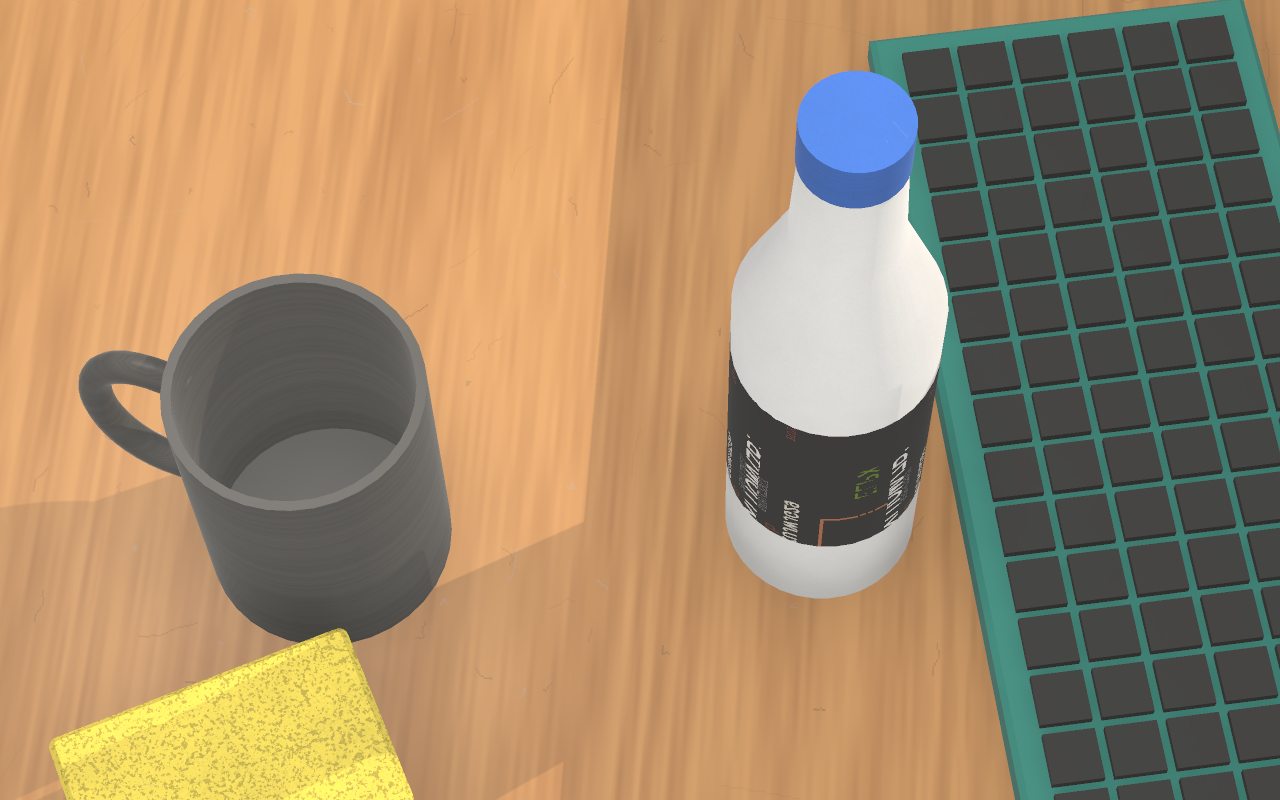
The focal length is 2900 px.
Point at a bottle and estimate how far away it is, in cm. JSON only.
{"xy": [835, 353], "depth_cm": 77.8}
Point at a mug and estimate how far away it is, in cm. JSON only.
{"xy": [294, 432], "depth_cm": 93.4}
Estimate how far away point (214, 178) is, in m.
0.985
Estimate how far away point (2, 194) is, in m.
0.983
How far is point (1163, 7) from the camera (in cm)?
99.6
